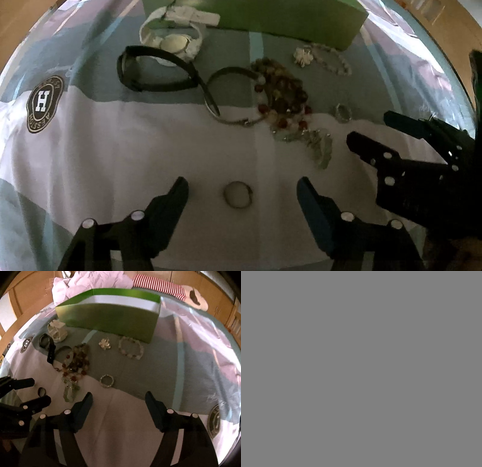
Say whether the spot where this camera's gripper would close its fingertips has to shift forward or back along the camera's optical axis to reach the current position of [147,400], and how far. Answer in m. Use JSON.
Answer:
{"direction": "back", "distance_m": 0.023}

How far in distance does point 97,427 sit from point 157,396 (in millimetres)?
99

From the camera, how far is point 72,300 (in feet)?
0.713

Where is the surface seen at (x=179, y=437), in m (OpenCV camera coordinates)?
(0.093, 0.106, 0.089)

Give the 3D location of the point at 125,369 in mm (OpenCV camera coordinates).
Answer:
(9, 1, 152)

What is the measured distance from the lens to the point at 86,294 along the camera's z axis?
0.256 meters

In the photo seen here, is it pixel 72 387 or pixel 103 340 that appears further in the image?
pixel 103 340

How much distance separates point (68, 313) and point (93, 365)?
0.163 meters

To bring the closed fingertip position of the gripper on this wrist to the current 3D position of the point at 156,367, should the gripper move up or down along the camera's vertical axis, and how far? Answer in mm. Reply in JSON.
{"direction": "up", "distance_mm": 39}

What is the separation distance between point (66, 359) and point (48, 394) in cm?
7.7

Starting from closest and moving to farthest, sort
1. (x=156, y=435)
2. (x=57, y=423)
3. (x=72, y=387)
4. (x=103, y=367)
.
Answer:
(x=57, y=423)
(x=156, y=435)
(x=72, y=387)
(x=103, y=367)

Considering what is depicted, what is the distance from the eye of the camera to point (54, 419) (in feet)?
0.203

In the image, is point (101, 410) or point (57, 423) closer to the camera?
point (57, 423)

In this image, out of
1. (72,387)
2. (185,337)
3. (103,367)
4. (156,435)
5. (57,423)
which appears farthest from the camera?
(185,337)

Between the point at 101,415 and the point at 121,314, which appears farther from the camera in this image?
the point at 121,314

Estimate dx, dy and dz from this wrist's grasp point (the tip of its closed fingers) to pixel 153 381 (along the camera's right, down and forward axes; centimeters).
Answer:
(5.4, -1.7, 1.1)

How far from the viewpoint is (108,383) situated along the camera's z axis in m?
0.139

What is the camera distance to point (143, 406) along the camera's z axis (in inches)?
4.76

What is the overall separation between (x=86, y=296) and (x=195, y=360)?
0.412m

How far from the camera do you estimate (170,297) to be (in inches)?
19.05

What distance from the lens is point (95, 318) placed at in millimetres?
176

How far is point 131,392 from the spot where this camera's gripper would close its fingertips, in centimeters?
1.7

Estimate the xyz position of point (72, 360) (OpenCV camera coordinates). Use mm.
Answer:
(-86, -15, 155)

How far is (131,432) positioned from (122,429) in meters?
0.013

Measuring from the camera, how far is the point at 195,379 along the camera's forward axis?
13.7 centimetres

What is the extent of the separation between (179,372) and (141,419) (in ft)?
0.356

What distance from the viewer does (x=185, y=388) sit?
0.130 metres
